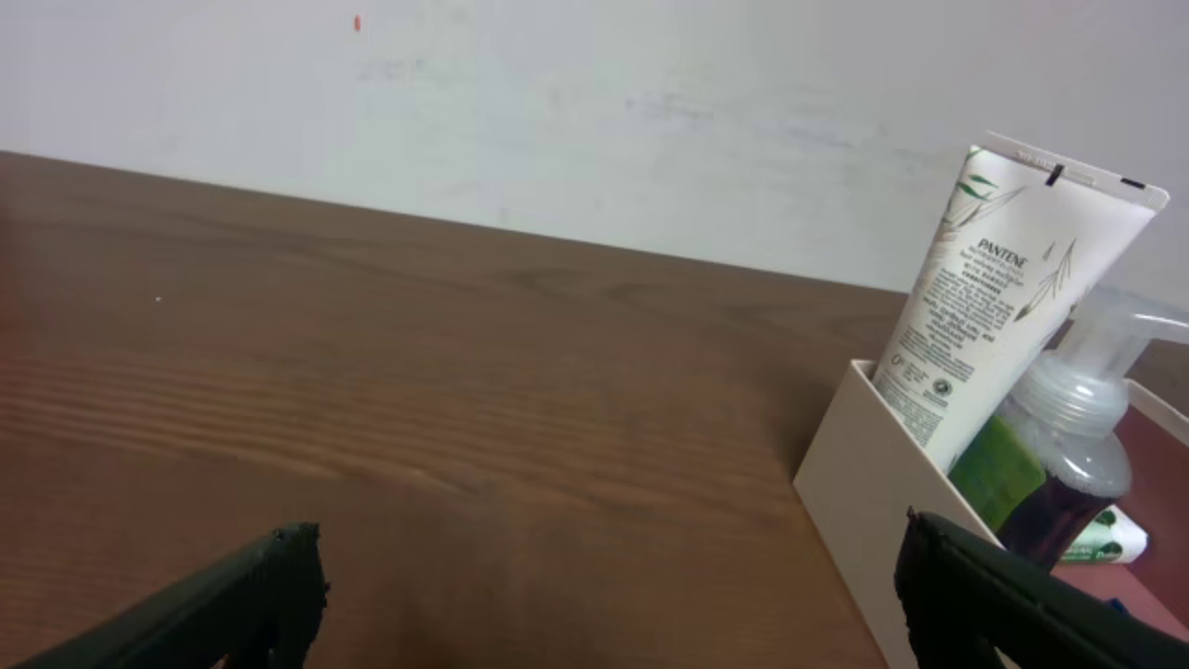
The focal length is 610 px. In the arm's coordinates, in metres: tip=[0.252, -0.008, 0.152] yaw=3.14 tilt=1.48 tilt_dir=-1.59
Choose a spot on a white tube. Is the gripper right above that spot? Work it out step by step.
White tube: at (985, 279)
Where the gripper would land: below the picture
Offset right in the picture ≈ 0.169 m
Offset up in the picture ≈ 0.167 m
Picture right, in the arm's axes = (cos(yaw), sin(yaw)) = (cos(3.14), sin(3.14)) = (-1.000, 0.002)
Picture up, in the arm's axes = (-sin(yaw), cos(yaw)) = (-0.002, -1.000)
Move = offset right × picture right + offset up × picture up = 0.169 × (-1.000, 0.002) + 0.167 × (-0.002, -1.000) = (-0.169, -0.167) m
Target = tip + move = (0.252, -0.008) + (-0.169, -0.167) = (0.083, -0.175) m
Distance to move = √((-0.169)² + (-0.167)²) = 0.238 m
Lined up (within 0.02 m)? 0.238 ≥ 0.02, so no
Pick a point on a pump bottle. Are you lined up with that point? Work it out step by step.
Pump bottle: at (1078, 400)
Where the gripper would land: below the picture
Offset right in the picture ≈ 0.219 m
Offset up in the picture ≈ 0.141 m
Picture right, in the arm's axes = (cos(yaw), sin(yaw)) = (cos(3.14), sin(3.14)) = (-1.000, 0.002)
Picture up, in the arm's axes = (-sin(yaw), cos(yaw)) = (-0.002, -1.000)
Move = offset right × picture right + offset up × picture up = 0.219 × (-1.000, 0.002) + 0.141 × (-0.002, -1.000) = (-0.219, -0.141) m
Target = tip + move = (0.252, -0.008) + (-0.219, -0.141) = (0.033, -0.149) m
Distance to move = √((-0.219)² + (-0.141)²) = 0.260 m
Lined up (within 0.02 m)? 0.260 ≥ 0.02, so no
